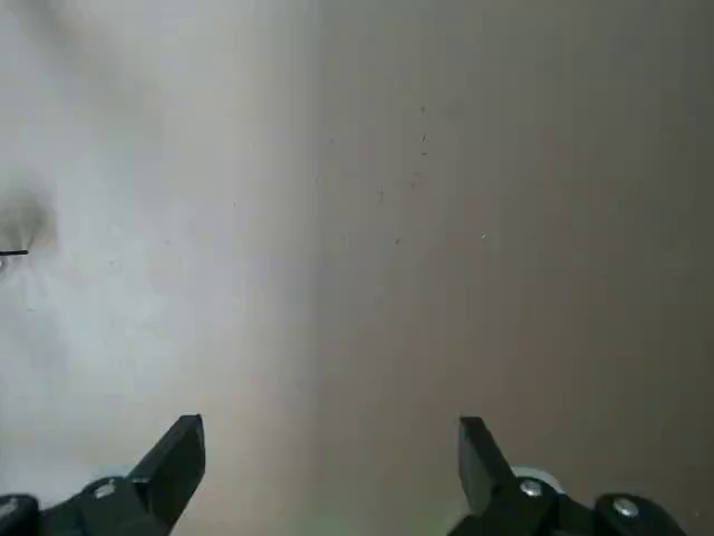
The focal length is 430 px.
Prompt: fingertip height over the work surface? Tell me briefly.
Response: The tips are 43.1 cm up.

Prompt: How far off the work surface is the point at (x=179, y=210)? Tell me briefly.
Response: Its height is 0.0 cm.

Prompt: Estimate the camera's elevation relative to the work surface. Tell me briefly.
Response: It's 57.5 cm up.

